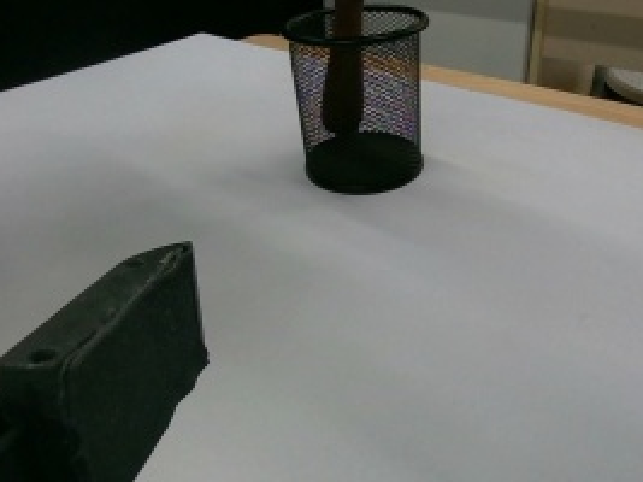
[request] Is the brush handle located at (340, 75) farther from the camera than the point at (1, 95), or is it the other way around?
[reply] the point at (1, 95)
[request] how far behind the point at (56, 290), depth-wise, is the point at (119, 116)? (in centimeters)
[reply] ~19.7 cm
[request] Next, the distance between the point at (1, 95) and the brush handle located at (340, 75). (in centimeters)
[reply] ~43.6 cm
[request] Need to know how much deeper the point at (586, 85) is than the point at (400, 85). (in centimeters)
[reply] ~148.7 cm
